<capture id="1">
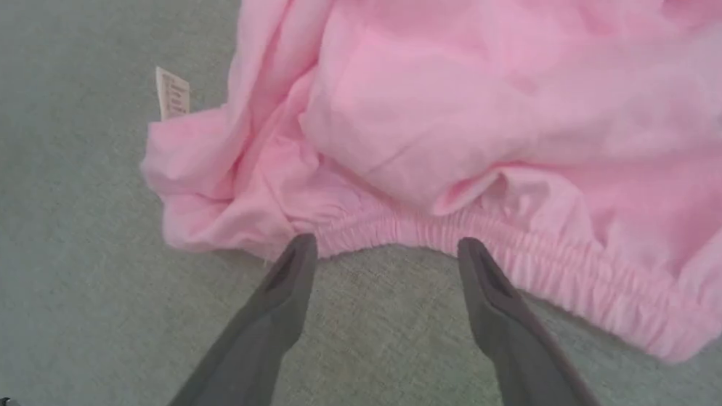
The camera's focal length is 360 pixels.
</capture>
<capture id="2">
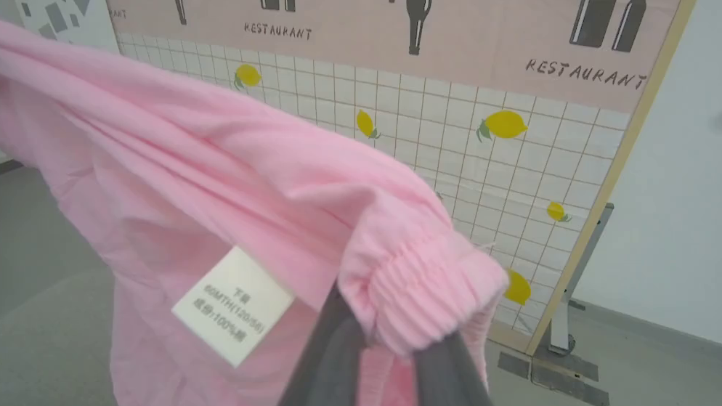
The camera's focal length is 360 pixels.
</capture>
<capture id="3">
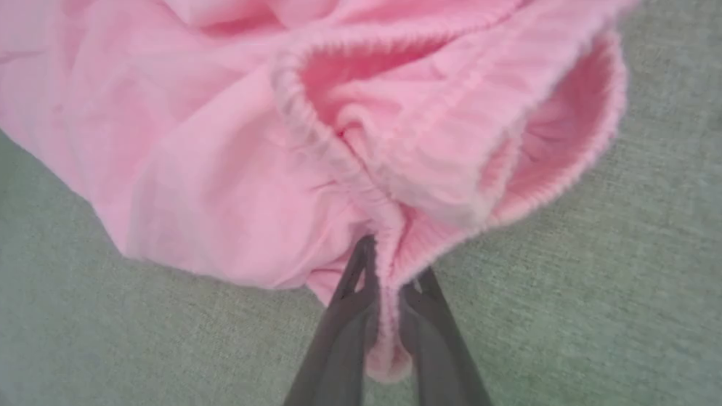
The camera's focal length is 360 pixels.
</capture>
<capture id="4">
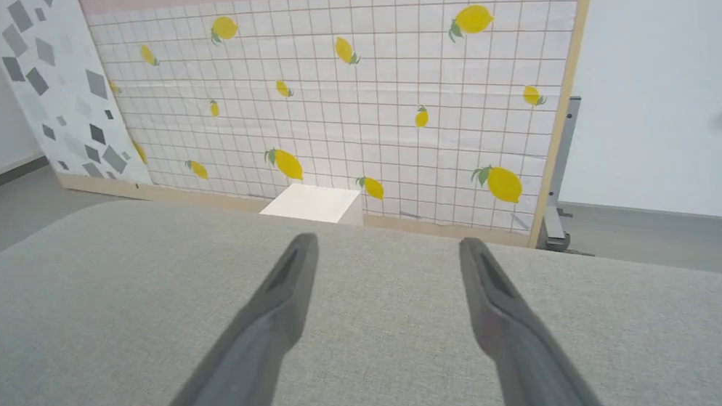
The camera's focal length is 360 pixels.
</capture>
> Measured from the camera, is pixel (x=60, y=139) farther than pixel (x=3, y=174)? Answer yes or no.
no
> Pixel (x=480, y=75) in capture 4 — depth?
69.1 cm
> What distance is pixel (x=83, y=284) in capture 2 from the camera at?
54.0 cm
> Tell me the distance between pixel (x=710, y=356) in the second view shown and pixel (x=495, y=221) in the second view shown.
61.6 cm
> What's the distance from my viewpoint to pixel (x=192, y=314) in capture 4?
31.0 cm
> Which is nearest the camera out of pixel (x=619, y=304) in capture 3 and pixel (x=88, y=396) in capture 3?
pixel (x=619, y=304) in capture 3
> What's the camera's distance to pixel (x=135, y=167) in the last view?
118.7 cm
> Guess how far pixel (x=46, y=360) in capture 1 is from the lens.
16.5 cm
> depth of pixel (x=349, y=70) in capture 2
68.0 cm
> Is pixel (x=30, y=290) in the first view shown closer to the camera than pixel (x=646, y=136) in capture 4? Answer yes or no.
yes
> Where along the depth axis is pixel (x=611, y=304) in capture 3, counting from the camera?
9.1 cm
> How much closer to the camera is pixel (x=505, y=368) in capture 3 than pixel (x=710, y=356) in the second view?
64.3 cm
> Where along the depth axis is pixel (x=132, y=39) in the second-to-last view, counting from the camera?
15.7 cm
